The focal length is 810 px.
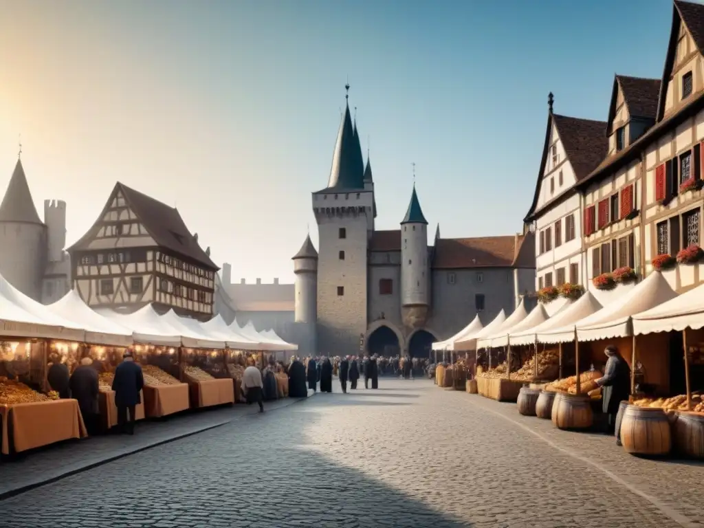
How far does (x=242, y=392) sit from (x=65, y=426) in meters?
12.2

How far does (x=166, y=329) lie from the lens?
22.3m

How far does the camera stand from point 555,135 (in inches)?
1319

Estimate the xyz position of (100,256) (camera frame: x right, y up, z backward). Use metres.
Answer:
(-14.71, 0.46, -47.28)

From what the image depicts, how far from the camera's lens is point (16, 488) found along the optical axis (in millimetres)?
8820

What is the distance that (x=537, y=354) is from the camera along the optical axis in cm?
2519

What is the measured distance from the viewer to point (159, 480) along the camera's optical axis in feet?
31.4

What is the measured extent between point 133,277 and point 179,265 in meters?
4.57

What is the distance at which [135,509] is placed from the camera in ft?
25.2

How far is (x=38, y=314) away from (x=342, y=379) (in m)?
19.0

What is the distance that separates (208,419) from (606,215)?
50.8ft

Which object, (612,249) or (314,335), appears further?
(314,335)

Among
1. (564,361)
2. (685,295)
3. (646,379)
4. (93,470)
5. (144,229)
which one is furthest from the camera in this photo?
(144,229)

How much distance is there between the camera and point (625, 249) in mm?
25250

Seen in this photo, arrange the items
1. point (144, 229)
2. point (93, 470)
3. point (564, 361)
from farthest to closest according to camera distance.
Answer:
point (144, 229)
point (564, 361)
point (93, 470)

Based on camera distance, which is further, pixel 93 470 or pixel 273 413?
pixel 273 413

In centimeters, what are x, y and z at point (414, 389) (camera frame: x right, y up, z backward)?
(271, -546, -3525)

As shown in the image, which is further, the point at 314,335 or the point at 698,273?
the point at 314,335

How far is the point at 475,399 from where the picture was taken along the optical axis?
26375 mm

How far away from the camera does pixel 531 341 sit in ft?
66.5

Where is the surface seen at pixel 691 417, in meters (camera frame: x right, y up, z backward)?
(4.59, -2.08, -10.97)

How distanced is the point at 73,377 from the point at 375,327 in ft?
171

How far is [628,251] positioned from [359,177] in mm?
48264
